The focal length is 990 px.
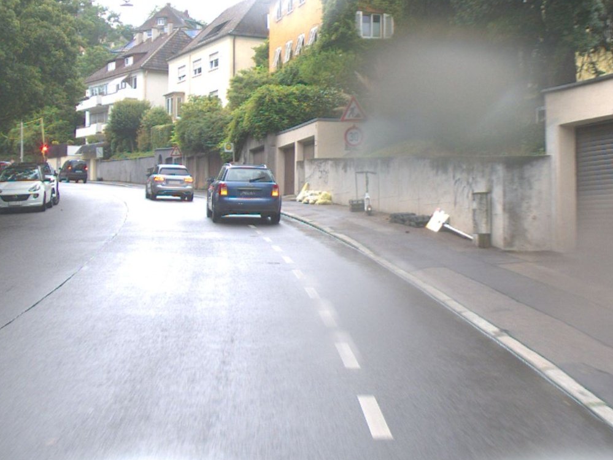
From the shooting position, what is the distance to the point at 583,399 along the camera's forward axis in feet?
22.2

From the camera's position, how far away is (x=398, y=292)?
12.5 m

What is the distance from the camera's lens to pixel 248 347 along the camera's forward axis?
8.42 metres

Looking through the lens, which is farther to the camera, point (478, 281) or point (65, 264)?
point (65, 264)

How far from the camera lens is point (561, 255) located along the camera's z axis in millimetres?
15979

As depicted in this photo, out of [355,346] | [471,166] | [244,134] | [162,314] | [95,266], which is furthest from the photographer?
[244,134]

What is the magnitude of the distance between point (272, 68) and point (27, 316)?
5703cm

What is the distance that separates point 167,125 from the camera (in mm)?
77051

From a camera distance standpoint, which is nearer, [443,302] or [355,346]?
[355,346]

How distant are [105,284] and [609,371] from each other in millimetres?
6908

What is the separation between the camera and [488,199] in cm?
1784

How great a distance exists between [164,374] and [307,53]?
50.3 m

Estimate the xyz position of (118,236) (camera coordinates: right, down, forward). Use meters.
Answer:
(-3.72, 0.12, 19.82)

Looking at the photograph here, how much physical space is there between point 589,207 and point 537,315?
691 cm

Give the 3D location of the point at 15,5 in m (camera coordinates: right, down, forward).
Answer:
(-6.57, -4.82, 22.38)

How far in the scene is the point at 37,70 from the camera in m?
37.0

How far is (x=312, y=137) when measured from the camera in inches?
1659

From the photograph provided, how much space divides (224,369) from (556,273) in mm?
7294

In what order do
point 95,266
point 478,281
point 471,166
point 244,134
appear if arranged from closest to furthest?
1. point 478,281
2. point 95,266
3. point 471,166
4. point 244,134

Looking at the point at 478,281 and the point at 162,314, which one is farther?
the point at 478,281

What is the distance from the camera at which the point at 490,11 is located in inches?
767

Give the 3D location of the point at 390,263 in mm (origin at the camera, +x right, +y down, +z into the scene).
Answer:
(1324, 502, 15651)

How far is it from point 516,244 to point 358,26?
37.4m
